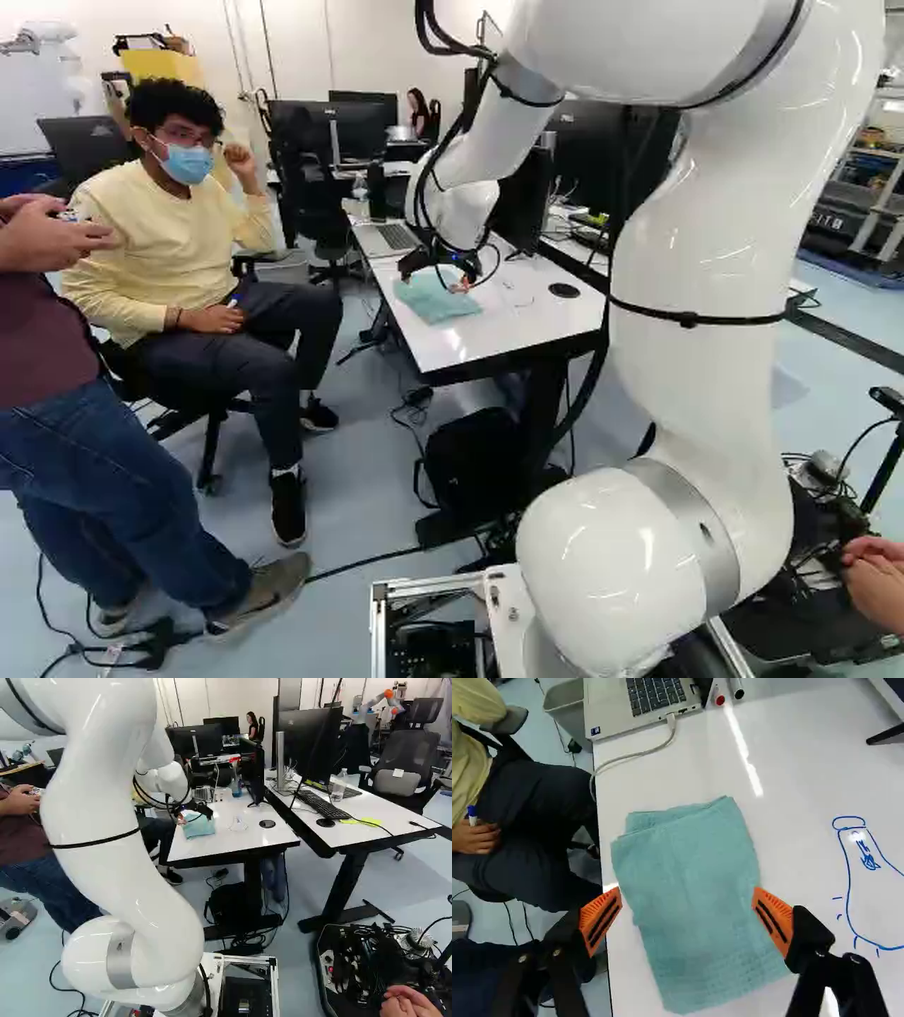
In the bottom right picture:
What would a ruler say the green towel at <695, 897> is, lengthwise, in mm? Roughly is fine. 245 millimeters
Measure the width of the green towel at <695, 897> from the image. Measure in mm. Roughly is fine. 167 millimeters
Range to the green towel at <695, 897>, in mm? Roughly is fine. 209 millimeters
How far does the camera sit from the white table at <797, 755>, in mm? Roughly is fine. 261 millimeters
